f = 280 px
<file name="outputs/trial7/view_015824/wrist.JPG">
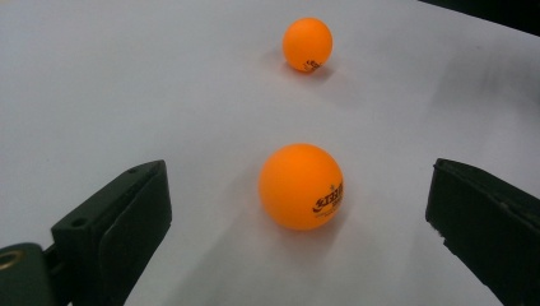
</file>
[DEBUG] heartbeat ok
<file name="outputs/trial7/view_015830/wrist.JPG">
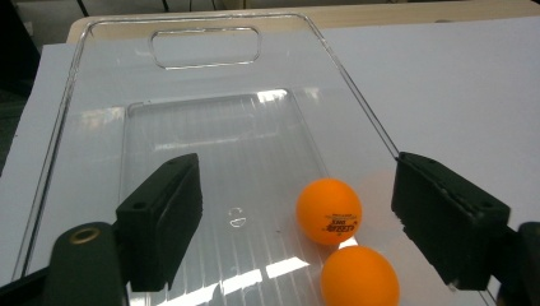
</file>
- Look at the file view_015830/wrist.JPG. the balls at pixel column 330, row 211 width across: 1.5 inches
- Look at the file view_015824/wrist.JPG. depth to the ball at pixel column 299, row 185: 4.4 inches
